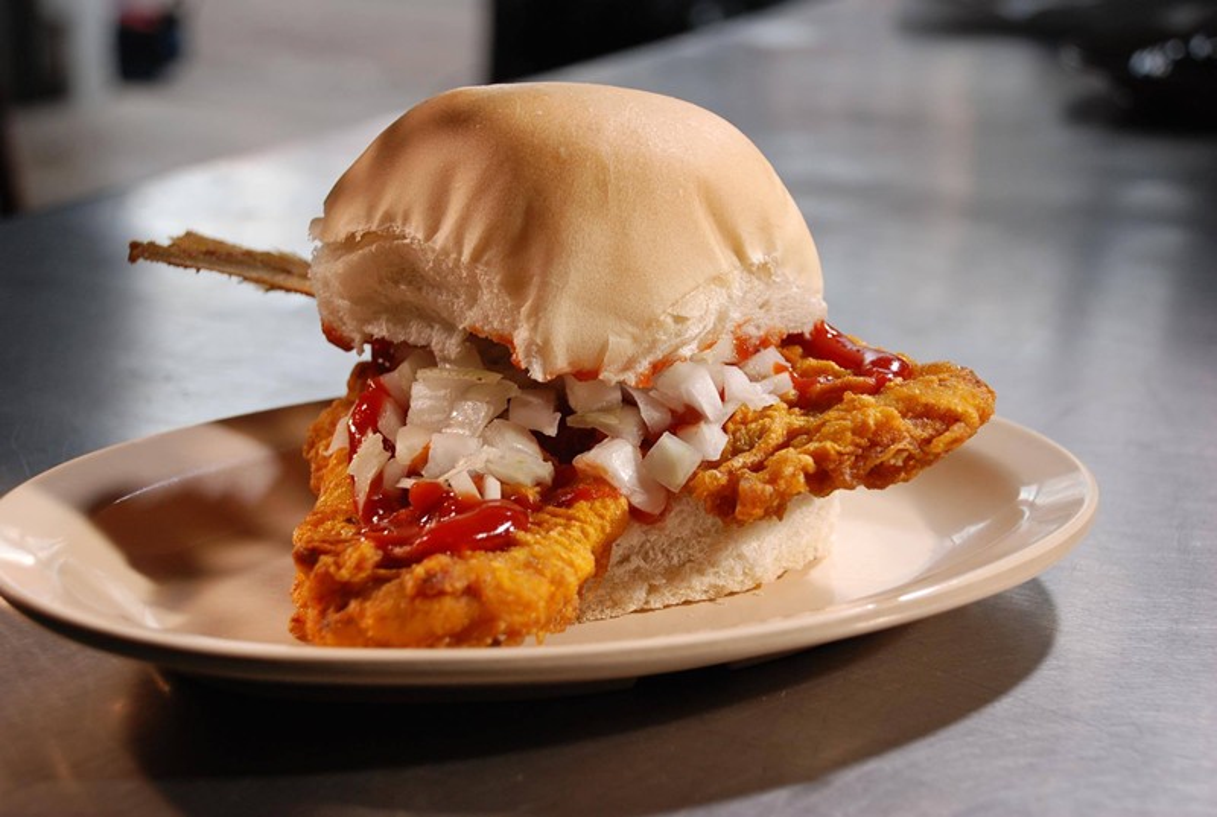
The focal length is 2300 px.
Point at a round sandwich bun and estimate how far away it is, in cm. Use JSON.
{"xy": [584, 274], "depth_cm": 43.6}
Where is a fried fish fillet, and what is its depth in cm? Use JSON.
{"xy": [591, 530], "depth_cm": 42.6}
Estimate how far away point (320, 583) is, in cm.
40.5
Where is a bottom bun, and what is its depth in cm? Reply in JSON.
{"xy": [706, 557], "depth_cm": 45.6}
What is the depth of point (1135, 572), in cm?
48.4
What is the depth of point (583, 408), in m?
0.453
